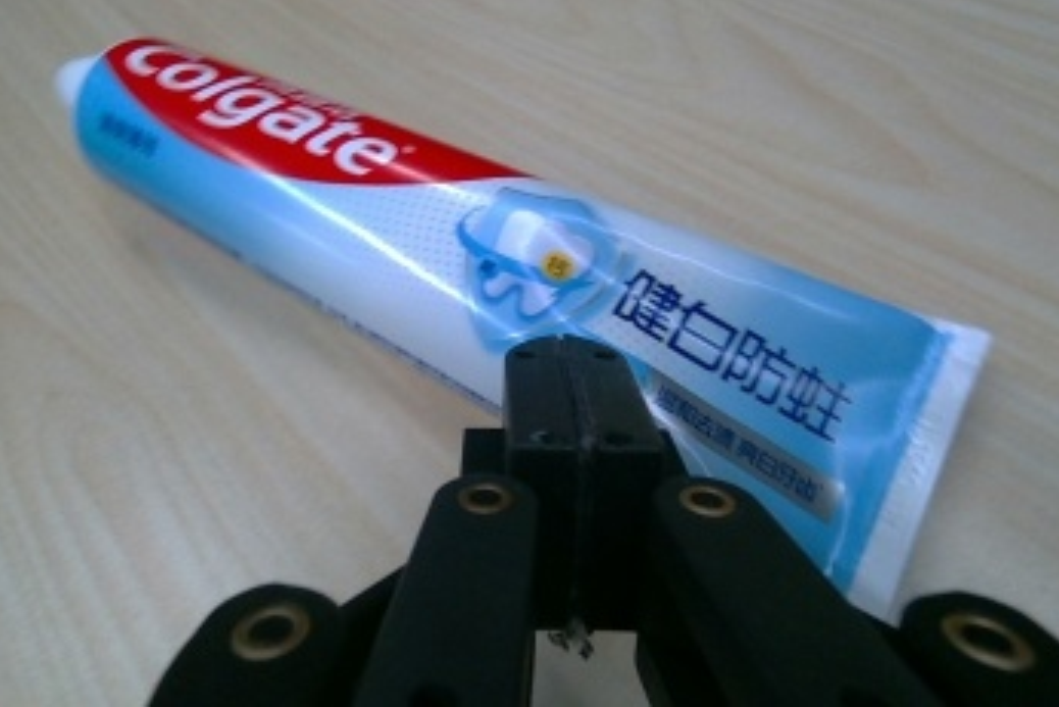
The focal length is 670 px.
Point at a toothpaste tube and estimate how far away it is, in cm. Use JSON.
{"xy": [457, 240], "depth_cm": 11.7}
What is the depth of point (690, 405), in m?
0.097
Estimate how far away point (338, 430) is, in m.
0.135
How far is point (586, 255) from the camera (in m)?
0.102
